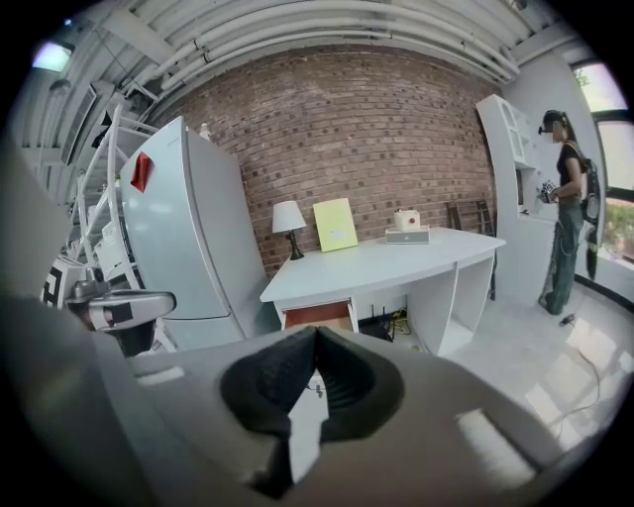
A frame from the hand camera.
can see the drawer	Yes
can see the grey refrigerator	Yes
